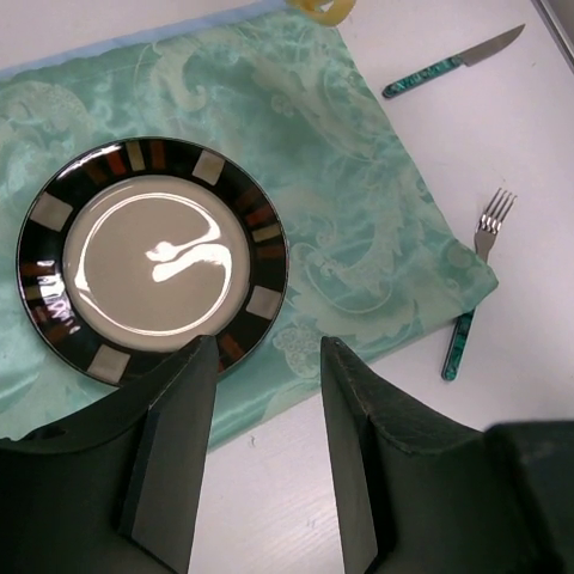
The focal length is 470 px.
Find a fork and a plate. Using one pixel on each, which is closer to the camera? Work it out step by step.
Fork: at (489, 224), depth ~ 50.5 cm
Plate: at (152, 244), depth ~ 41.2 cm
Comparison: 41.2 < 50.5
Closer: plate
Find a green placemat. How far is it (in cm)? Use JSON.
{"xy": [269, 90], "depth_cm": 47.4}
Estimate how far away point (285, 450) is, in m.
0.410
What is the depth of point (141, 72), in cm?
44.3
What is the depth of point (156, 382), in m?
0.102
